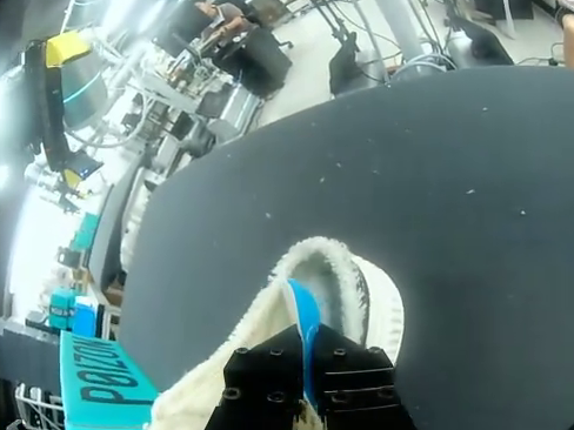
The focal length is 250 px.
* **3D dist the point at (135, 98) to the point at (254, 228):** 3.772 m
* **depth to the point at (291, 228):** 0.211 m
* **the point at (254, 228) depth:** 0.244 m
* **the point at (404, 125) depth:** 0.178 m
* **the point at (135, 98) observed depth:** 2.808 m
* **farther from viewpoint the point at (206, 327) vs the point at (287, 112):** the point at (287, 112)
* **true distance the point at (287, 112) to the point at (404, 125):** 1.696 m
* **true distance the point at (206, 327) to the point at (269, 182):** 0.167 m
